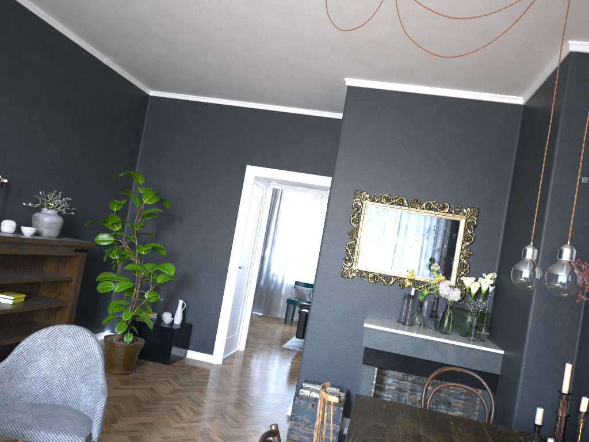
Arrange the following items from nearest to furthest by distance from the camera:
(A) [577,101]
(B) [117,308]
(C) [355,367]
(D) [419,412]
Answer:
(D) [419,412] < (A) [577,101] < (C) [355,367] < (B) [117,308]

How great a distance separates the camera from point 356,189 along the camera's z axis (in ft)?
14.7

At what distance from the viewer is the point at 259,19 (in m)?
3.64

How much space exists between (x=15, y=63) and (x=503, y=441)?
4.25 m

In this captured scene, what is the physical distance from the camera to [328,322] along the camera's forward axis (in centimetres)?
446

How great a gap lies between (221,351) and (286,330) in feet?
10.4

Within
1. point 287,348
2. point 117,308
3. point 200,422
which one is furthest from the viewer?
point 287,348

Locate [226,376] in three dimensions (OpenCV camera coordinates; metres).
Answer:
(-0.71, 1.53, 5.29)

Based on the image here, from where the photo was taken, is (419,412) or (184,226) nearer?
(419,412)

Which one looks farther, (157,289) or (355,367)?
(157,289)

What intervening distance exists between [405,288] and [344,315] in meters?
0.57

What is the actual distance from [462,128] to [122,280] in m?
3.33

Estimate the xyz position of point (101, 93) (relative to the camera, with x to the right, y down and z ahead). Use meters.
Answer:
(-1.97, -1.38, 5.20)

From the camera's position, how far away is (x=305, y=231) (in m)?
10.3

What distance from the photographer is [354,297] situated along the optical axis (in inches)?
174

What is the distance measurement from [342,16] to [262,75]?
5.29 feet

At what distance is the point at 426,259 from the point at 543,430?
1.61 metres

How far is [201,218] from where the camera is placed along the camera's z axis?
5924mm

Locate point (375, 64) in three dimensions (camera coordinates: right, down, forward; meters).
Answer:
(0.65, -1.32, 4.10)

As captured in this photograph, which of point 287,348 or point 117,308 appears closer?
point 117,308

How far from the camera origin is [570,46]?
319 centimetres

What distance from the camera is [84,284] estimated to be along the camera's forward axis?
17.9 feet

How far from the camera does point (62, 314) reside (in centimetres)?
462
